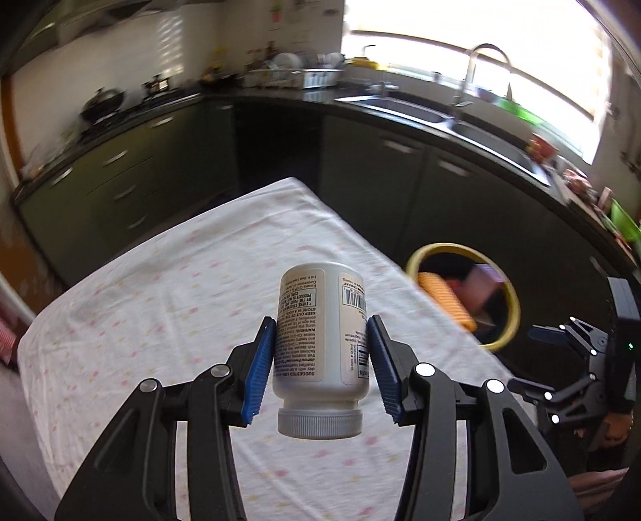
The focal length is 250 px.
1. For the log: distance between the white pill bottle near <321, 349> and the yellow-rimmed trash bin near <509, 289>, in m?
I get 0.459 m.
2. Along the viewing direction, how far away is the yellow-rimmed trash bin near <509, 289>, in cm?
Approximately 37.0 cm.
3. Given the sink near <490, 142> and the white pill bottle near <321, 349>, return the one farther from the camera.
The sink is further away.
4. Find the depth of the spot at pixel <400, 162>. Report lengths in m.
Maybe 0.720 m.
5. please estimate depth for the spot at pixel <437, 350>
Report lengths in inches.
Maybe 9.8 in.
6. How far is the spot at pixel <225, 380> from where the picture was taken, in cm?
That's 7.0 cm.
